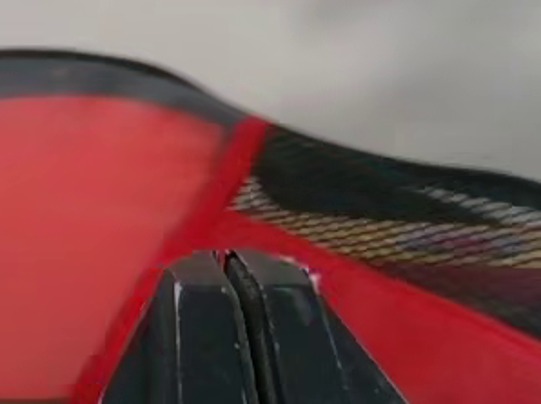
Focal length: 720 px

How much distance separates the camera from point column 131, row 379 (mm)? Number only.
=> 69
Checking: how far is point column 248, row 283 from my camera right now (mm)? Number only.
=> 80
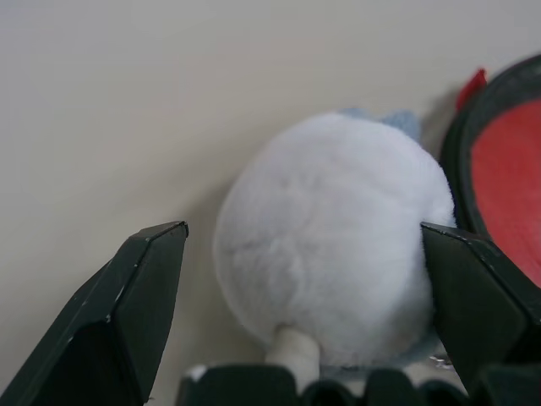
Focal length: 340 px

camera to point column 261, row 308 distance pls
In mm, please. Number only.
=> 84
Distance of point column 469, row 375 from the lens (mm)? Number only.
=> 73
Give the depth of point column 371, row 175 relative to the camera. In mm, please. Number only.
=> 86
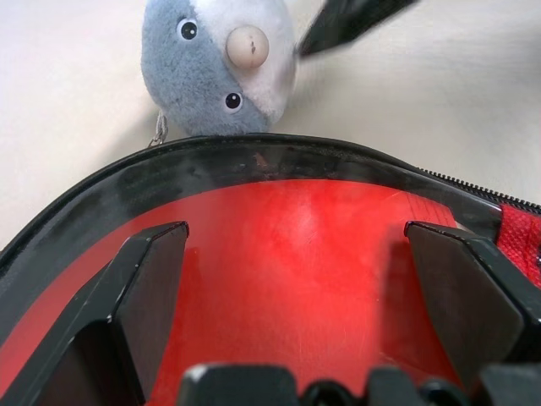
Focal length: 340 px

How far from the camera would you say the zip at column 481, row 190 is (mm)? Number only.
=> 123
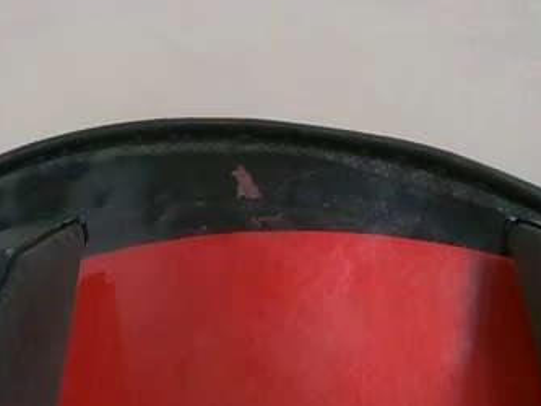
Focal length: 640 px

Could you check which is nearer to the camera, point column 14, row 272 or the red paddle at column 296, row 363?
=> point column 14, row 272
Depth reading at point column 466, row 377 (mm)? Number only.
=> 99
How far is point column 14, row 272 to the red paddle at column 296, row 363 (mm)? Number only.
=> 47
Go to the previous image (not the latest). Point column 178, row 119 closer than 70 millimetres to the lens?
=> No.
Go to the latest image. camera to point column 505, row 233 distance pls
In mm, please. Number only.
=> 113
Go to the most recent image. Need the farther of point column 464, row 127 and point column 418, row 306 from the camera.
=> point column 464, row 127
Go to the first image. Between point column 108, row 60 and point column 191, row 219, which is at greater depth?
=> point column 108, row 60
